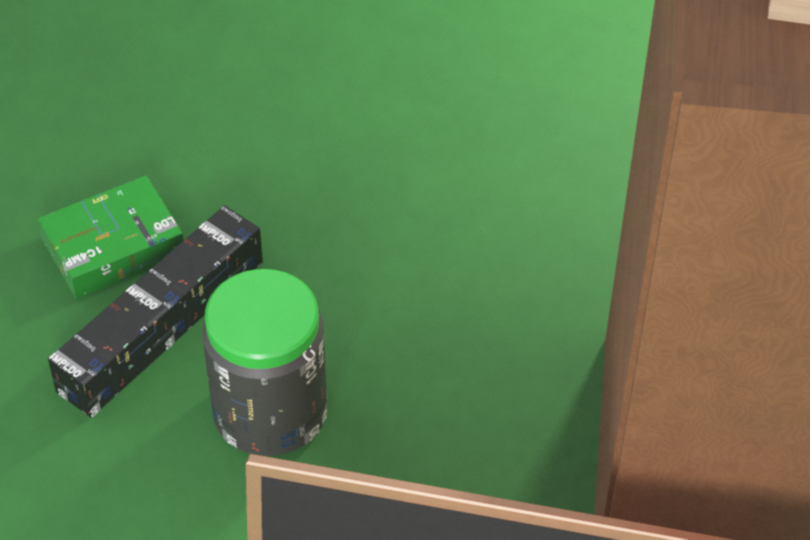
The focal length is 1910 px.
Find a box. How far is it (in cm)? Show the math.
Location: (153, 311)
Edge pixels: (61, 395), (251, 223)
Span in the image = sqrt((251 - 61)^2 + (395 - 223)^2) = 256 px
True span ≈ 19.0 cm
Distance from the camera = focal length * true span / span in the image = 1910 * 19.0 / 256 = 141.8 cm
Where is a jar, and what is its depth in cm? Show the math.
Location: (266, 362)
Edge pixels: (206, 365), (325, 359)
Span in the image = sqrt((325 - 206)^2 + (365 - 359)^2) = 119 px
True span ≈ 8.0 cm
Distance from the camera = focal length * true span / span in the image = 1910 * 8.0 / 119 = 128.4 cm
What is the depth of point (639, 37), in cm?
161.1
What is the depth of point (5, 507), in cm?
132.0
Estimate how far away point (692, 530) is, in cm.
116.8
